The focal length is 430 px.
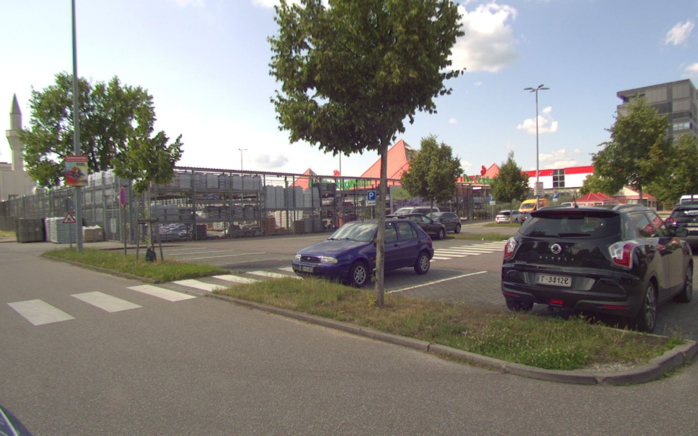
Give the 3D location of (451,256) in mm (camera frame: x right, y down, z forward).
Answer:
(3690, 1324, 15493)

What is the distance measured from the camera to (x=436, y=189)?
24657 millimetres

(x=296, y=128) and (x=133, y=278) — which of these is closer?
(x=296, y=128)

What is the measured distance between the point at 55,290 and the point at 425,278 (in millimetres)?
8104

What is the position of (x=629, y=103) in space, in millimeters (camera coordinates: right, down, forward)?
(12375, -4890, 18887)

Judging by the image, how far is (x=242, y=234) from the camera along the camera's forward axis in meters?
31.0

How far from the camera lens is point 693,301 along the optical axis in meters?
6.95

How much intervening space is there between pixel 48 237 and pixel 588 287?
112 ft

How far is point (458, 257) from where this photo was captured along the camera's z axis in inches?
587

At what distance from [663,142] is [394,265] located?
1423 centimetres

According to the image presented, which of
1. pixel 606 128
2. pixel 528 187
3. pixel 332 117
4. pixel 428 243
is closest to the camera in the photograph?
pixel 332 117

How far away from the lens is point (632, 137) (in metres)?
18.2

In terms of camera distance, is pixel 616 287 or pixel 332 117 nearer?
pixel 616 287

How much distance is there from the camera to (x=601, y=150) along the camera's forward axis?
18.3 m

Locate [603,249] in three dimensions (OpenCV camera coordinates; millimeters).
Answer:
(3038, 367, 5119)

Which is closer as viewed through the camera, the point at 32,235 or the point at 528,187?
the point at 32,235

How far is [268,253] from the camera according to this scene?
59.7 feet

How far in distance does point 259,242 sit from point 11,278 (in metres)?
16.3

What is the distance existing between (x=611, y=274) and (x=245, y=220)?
2816cm

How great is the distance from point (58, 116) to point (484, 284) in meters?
70.0

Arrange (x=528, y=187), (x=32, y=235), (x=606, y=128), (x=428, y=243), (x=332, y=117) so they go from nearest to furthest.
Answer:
1. (x=332, y=117)
2. (x=428, y=243)
3. (x=606, y=128)
4. (x=32, y=235)
5. (x=528, y=187)

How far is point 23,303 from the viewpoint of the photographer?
800 centimetres

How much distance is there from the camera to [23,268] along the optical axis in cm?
1440
